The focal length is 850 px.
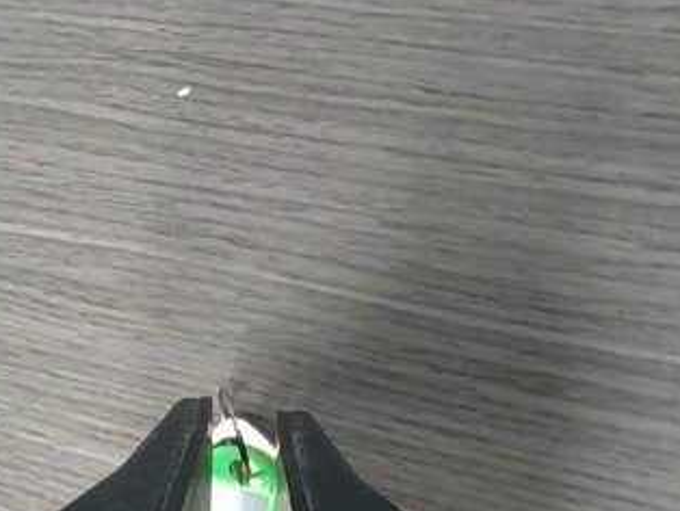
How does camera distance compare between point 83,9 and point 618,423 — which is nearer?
point 618,423

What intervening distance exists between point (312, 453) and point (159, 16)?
0.10m

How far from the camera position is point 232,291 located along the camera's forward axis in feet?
0.53

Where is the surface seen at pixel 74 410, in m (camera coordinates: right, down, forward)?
(-0.056, 0.033, 0.173)

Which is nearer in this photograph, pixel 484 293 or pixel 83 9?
pixel 484 293

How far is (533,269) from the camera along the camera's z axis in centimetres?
14.7

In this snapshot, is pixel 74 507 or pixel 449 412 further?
pixel 449 412

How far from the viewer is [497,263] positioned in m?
0.15

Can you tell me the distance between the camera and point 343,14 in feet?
0.51

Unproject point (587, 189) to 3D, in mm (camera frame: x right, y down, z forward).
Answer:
(40, -11, 145)

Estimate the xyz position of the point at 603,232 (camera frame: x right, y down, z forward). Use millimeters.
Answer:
(43, -3, 144)

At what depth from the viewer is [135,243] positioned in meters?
0.17

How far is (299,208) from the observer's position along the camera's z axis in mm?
159

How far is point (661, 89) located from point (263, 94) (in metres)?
0.07

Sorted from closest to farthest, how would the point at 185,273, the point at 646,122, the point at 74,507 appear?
the point at 74,507 < the point at 646,122 < the point at 185,273

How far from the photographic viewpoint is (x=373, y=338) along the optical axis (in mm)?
155

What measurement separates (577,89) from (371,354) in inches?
2.22

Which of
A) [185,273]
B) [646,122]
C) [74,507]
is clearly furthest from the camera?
[185,273]

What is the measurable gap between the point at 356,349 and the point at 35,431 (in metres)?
0.07

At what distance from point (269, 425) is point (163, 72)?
0.07 m

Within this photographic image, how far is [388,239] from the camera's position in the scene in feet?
0.51

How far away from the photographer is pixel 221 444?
0.527 feet
